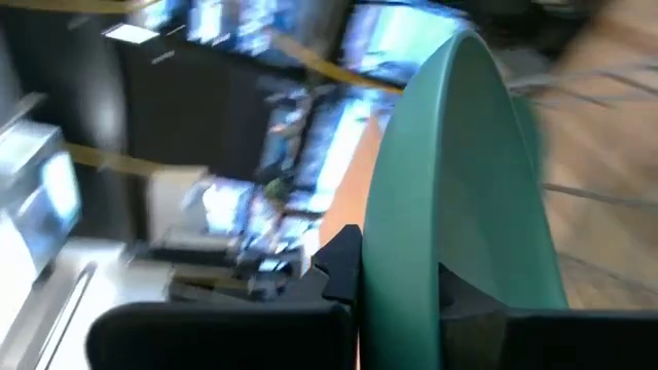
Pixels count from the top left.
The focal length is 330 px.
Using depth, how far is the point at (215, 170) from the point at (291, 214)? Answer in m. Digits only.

1.351

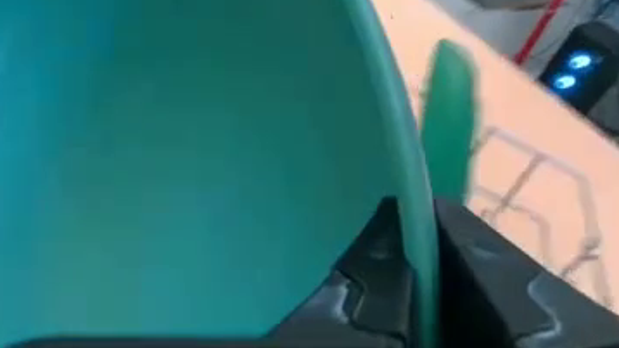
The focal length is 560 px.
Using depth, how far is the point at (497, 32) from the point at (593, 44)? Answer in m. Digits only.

0.947

